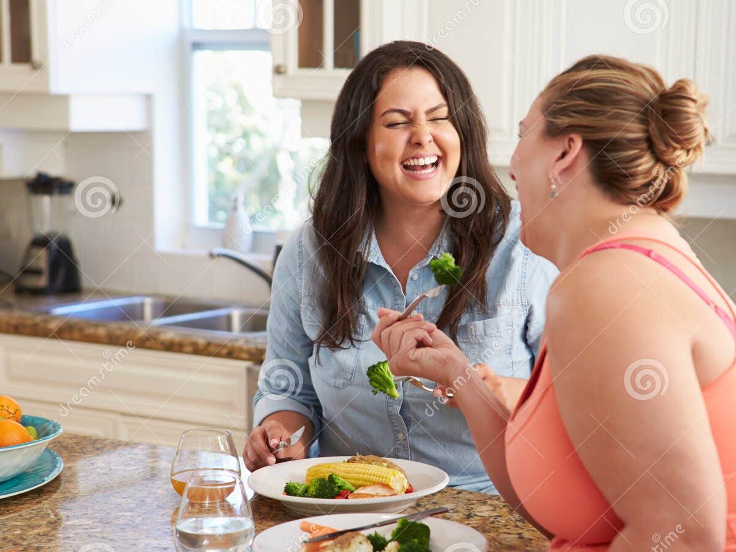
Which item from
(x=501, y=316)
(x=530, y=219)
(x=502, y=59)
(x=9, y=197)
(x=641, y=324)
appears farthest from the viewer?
(x=9, y=197)

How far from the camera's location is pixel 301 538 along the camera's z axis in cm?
131

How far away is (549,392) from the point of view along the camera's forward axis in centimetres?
120

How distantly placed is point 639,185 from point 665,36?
1.49m

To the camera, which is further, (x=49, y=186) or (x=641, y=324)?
(x=49, y=186)

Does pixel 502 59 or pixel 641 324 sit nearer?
pixel 641 324

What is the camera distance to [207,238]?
3886 millimetres

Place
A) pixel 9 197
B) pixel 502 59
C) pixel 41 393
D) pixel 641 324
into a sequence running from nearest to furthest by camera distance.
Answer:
pixel 641 324 → pixel 502 59 → pixel 41 393 → pixel 9 197

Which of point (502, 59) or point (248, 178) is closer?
point (502, 59)

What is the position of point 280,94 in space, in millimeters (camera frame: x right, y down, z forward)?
(-261, -540, 3141)

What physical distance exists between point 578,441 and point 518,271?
0.79m

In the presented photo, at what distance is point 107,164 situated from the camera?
12.9ft

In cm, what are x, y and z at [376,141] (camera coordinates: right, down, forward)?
(2, -25, 194)

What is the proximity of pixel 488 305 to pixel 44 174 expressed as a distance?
2.49 metres

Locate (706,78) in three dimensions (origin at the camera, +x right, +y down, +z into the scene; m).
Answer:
(0.81, -0.47, 2.52)

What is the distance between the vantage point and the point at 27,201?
4111 millimetres

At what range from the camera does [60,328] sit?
3.28 m

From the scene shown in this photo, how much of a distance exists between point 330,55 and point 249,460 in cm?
163

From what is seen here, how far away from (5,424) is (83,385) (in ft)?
5.68

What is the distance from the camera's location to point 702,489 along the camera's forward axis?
104 centimetres

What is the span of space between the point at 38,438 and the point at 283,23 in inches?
70.7

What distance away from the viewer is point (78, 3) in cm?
350

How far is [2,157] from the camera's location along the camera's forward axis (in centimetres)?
376
